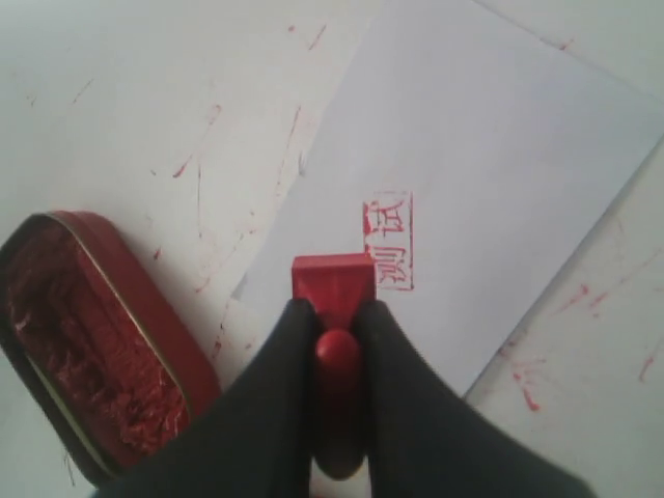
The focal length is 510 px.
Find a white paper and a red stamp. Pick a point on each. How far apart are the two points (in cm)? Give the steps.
White paper: at (513, 142), depth ≈ 18.2 cm
Red stamp: at (388, 213), depth ≈ 19.9 cm
Difference across the image ≈ 4.8 cm
Depth difference = 19.9 − 18.2 = 1.7 cm
Straight-line distance = √(difference across the image² + depth difference²) = √(4.8² + 1.7²) = 5.1 cm
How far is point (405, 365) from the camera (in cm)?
8.9
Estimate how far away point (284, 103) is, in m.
0.21
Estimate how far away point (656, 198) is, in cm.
16.8
